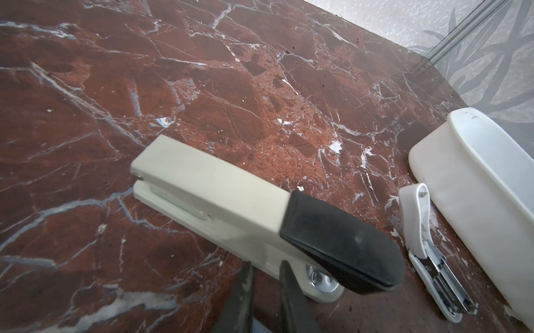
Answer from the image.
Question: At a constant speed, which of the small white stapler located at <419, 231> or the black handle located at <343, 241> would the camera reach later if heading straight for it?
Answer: The small white stapler

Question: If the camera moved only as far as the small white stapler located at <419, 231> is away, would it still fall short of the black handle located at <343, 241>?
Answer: No

